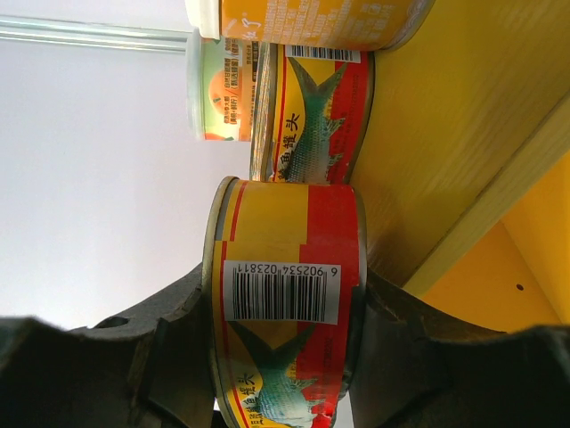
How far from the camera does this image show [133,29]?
2.012 ft

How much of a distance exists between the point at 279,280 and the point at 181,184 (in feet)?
1.943

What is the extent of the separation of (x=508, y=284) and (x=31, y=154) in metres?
0.719

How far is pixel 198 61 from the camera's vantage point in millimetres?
212

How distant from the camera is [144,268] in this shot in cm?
63.5

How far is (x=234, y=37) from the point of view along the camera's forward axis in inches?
4.66

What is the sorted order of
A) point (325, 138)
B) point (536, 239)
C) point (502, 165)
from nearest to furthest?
point (502, 165), point (325, 138), point (536, 239)

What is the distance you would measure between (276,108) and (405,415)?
11.6 cm

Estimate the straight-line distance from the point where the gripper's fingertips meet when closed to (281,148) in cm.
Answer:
4.7

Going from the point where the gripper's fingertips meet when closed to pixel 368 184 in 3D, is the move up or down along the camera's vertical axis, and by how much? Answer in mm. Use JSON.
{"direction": "up", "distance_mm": 30}

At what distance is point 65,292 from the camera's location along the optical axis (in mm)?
614

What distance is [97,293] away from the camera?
2.040 feet

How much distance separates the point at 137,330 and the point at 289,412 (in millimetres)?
65

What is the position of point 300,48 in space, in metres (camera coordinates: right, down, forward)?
(0.005, -0.067, 0.141)

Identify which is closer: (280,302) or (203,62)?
(280,302)

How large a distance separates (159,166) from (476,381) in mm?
657

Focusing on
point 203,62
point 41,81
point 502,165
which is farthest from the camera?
point 41,81

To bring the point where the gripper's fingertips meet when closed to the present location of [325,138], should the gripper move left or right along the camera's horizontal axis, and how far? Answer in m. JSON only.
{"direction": "right", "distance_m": 0.019}

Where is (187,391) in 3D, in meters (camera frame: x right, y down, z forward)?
(-0.023, 0.040, 0.077)

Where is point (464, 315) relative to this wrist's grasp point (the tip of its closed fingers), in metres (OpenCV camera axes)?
(0.116, 0.048, 0.073)

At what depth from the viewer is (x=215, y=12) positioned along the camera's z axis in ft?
0.340

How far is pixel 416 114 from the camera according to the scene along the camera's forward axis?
0.116m

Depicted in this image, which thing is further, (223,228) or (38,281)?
(38,281)

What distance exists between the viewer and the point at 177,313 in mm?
78

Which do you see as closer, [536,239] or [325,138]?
[325,138]

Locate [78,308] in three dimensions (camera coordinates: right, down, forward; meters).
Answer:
(-0.374, 0.170, 0.617)

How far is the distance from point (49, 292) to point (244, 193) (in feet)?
2.190
